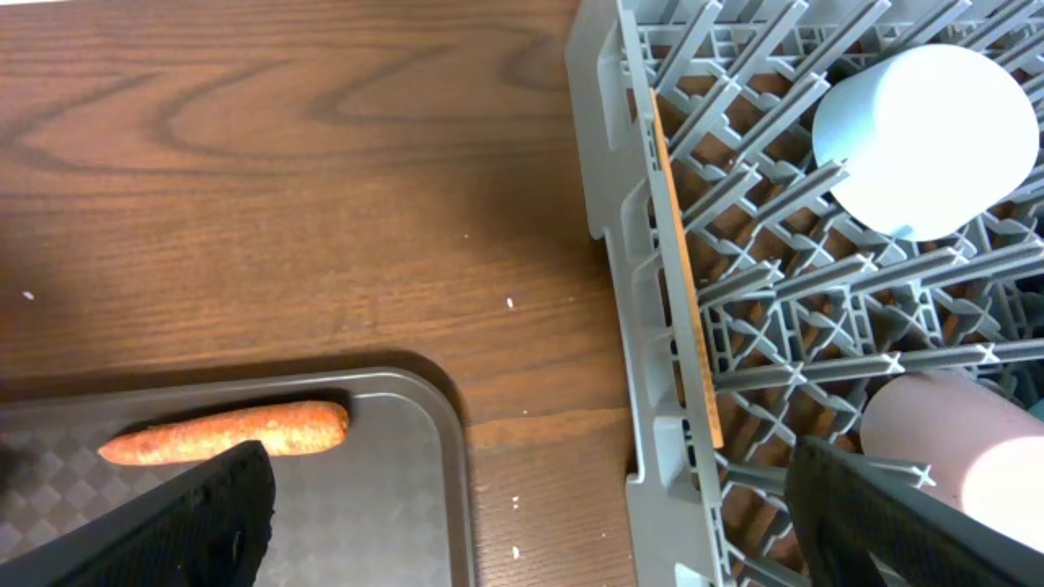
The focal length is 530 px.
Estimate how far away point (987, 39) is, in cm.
36.3
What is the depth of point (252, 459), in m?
0.09
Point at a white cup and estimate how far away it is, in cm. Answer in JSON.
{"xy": [925, 121], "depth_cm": 28.7}
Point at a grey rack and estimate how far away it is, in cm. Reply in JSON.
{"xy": [842, 307], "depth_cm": 34.7}
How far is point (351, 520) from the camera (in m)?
0.30
